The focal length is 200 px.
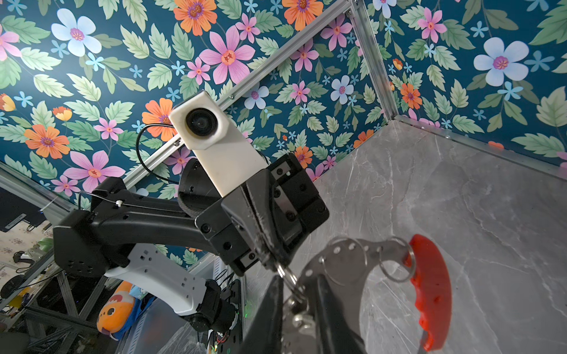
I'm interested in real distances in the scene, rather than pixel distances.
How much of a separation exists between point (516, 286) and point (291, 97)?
63.8cm

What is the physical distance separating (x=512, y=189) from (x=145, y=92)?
87.8 centimetres

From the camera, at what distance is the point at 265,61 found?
0.566 meters

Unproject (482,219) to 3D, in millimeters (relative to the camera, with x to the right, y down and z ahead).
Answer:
(351, 87, 377)

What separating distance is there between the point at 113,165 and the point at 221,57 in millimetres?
442

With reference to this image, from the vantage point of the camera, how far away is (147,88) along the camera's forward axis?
544mm

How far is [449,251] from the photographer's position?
0.374 m

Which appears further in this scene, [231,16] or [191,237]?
[231,16]

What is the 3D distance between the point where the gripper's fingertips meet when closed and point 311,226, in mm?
87

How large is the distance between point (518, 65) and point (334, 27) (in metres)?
0.446

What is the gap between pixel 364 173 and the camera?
62.5 cm

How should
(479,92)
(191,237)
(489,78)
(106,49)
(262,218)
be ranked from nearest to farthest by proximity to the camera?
(262,218) < (191,237) < (489,78) < (479,92) < (106,49)

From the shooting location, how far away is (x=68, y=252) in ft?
0.881

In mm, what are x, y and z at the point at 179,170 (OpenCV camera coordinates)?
(-389, -3, 656)

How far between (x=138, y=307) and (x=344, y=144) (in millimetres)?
1012

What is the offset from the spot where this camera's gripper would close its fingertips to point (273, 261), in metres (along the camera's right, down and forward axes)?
(-0.011, -0.008, 0.004)

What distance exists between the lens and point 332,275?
11.6cm

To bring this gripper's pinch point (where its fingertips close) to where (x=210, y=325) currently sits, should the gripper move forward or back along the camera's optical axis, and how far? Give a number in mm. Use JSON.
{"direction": "back", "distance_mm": 31}

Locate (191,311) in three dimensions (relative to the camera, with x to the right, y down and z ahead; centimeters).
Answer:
(-22.6, 28.1, 42.5)

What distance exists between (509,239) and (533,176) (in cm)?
13.7

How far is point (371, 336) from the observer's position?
35.7cm

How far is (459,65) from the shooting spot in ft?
1.425

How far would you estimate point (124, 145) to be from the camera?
0.582 metres

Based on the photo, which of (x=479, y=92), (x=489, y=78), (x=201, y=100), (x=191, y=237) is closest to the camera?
(x=201, y=100)

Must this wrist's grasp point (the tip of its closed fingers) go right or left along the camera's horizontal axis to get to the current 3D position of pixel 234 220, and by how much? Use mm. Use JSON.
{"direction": "left", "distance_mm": 46}

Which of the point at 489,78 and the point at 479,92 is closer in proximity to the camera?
the point at 489,78

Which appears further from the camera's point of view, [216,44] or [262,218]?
[216,44]
